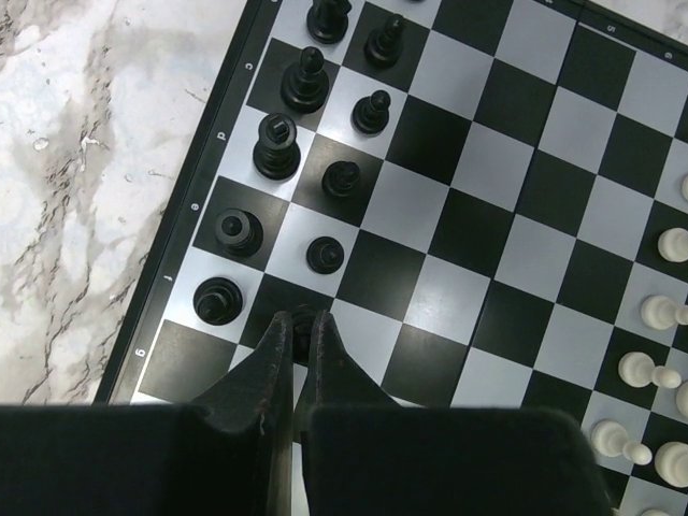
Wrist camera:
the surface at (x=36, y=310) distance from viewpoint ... 195 mm
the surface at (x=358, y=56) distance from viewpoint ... 203 mm
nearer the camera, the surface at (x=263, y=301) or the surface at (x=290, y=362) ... the surface at (x=290, y=362)
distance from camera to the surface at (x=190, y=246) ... 190 mm
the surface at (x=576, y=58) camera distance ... 219 mm
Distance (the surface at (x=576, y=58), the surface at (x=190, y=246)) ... 195 mm
